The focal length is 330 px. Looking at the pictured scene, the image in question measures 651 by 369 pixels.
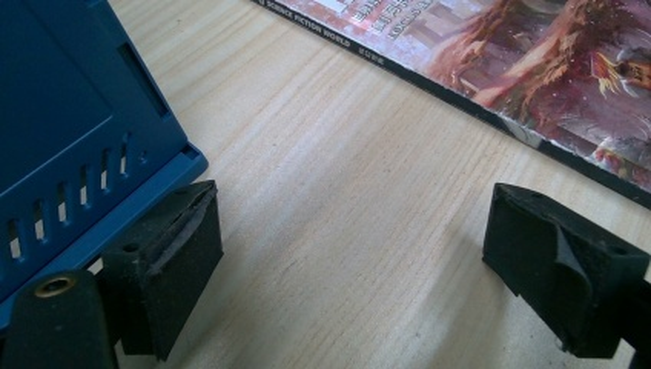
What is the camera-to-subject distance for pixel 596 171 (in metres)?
0.114

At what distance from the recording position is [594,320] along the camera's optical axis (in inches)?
2.41

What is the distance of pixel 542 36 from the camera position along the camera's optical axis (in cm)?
14.1

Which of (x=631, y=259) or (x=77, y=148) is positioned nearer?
(x=631, y=259)

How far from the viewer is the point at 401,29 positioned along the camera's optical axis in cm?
14.5

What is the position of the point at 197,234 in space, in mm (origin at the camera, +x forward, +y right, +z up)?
(76, -29, -11)

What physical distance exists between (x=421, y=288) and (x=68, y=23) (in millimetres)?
108

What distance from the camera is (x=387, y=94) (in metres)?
0.136

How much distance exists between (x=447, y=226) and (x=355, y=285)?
0.118 ft

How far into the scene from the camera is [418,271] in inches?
4.02

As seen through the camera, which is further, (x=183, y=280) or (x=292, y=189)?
(x=292, y=189)

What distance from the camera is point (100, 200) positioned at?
0.098m

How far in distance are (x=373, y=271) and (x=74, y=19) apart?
0.096 m

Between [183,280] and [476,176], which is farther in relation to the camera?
[476,176]

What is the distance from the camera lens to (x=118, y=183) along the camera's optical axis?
0.100 m

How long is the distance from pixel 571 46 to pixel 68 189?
0.187 meters

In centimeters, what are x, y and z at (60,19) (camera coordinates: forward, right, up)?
(6.6, -5.3, 3.3)
